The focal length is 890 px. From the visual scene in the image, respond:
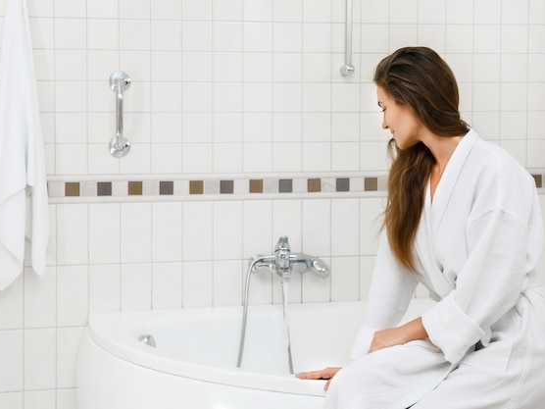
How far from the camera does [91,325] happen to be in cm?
301

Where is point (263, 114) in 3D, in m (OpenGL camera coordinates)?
(-0.03, 0.33, -3.22)

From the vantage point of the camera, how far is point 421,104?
85.8 inches

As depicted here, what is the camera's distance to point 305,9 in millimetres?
3220

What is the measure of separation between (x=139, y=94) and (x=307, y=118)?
61 centimetres

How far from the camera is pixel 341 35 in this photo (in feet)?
10.7

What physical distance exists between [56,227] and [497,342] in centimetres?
167

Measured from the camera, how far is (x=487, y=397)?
6.82ft

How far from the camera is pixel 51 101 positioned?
3.10 m

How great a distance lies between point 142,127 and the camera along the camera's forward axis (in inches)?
124

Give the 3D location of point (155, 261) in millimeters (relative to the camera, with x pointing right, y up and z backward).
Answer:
(-421, -204, -3199)

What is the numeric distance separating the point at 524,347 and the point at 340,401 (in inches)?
17.8

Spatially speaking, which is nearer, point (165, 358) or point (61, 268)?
point (165, 358)

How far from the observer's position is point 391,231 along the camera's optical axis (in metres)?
2.30

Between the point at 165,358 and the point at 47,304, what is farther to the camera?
the point at 47,304

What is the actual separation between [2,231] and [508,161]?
1712 millimetres

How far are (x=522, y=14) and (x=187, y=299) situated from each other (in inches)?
65.3

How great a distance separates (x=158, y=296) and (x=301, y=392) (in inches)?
41.1

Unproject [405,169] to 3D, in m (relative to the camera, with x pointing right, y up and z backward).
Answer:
(0.35, 0.09, -2.32)

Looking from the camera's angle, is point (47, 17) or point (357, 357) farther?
point (47, 17)

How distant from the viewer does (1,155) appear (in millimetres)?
2975
